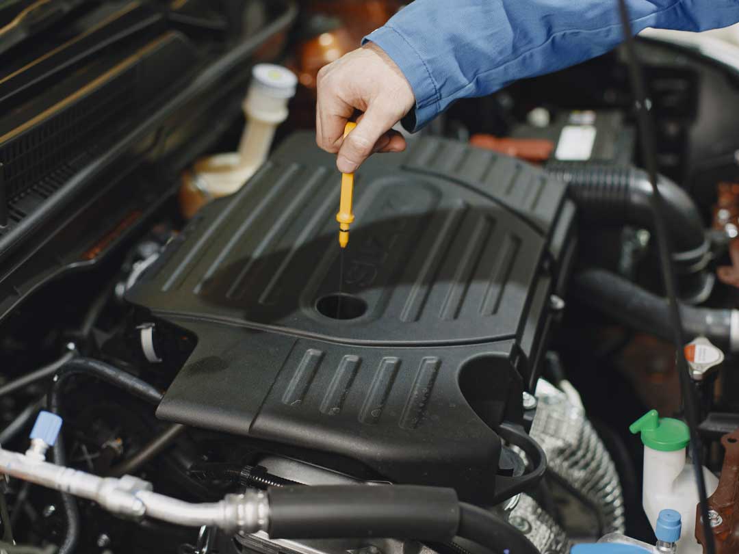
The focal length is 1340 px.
What's the depth of the black rubber hose located at (x=362, y=511) in this frame? Give it in meters. -> 1.04
camera to the spot at (x=445, y=59) distance pls
Give it in meters. -> 1.25
What's the z-distance of the blue jacket cuff located at (x=411, y=74) from the camera? Give it in meters. -> 1.23
How far does the camera sit from the yellow cap located at (x=345, y=198)? Give it in meters. -> 1.25
Is the orange component located at (x=516, y=147) at a shallower depth than the black plastic engine cover located at (x=400, y=293)? (Y/N) -> N.
I'd like the distance from the camera to the spot at (x=707, y=126). Give it in meters. -> 2.02
